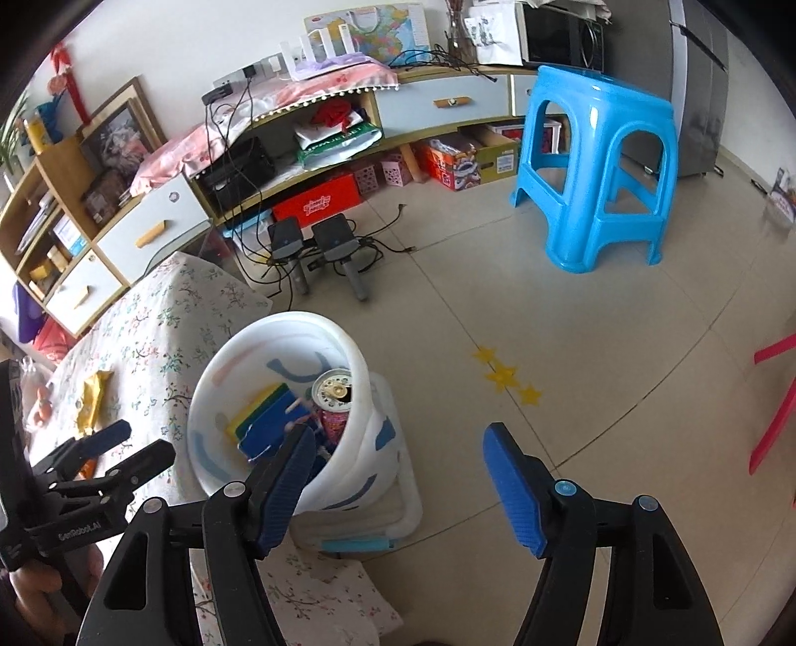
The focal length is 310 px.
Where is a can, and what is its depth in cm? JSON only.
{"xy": [333, 389], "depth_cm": 27.4}
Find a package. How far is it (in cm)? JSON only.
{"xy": [319, 202], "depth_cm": 88.0}
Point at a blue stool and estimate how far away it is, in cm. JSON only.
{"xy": [581, 241], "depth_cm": 58.2}
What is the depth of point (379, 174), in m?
0.946
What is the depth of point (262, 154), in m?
0.673
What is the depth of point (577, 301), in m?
0.592
